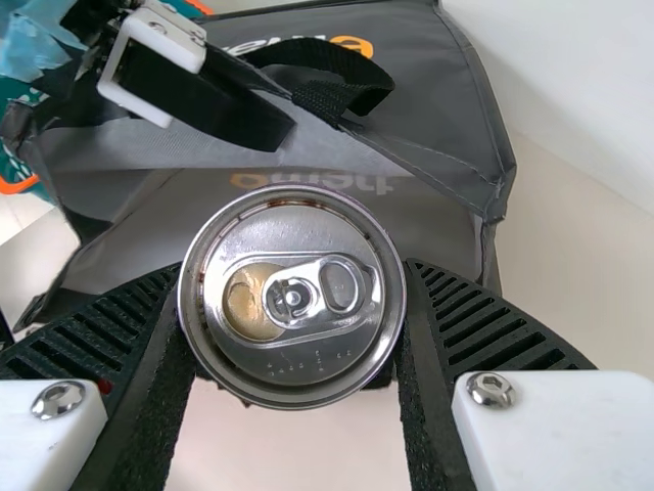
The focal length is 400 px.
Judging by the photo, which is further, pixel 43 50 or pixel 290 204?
pixel 43 50

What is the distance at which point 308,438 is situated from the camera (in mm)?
364

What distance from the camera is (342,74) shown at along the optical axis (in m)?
0.258

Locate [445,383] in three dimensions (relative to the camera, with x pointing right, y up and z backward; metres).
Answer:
(0.022, -0.025, -0.073)

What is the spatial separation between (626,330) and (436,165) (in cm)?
31.1

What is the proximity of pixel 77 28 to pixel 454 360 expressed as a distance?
0.180 metres

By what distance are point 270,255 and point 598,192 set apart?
45.8 cm

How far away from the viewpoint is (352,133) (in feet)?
0.640

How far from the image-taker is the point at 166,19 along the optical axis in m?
0.186

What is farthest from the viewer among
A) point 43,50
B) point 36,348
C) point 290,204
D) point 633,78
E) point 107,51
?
point 633,78

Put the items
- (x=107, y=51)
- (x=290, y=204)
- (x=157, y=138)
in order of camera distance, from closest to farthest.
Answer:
(x=290, y=204) → (x=107, y=51) → (x=157, y=138)

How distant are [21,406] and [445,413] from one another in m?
0.067

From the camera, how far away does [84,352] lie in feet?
0.260

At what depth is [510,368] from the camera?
0.073 m

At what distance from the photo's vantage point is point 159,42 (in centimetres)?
17.0

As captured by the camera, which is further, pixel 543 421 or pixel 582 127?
pixel 582 127

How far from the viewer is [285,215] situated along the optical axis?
10.1 cm

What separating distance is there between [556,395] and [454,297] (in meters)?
0.037

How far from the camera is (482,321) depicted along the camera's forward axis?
3.46 inches

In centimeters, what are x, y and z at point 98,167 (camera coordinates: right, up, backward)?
(-13.3, 4.5, -23.1)

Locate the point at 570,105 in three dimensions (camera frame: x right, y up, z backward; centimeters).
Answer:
(24.7, 14.1, -40.3)

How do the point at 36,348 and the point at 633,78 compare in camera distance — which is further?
the point at 633,78

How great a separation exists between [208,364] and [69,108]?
0.179 metres
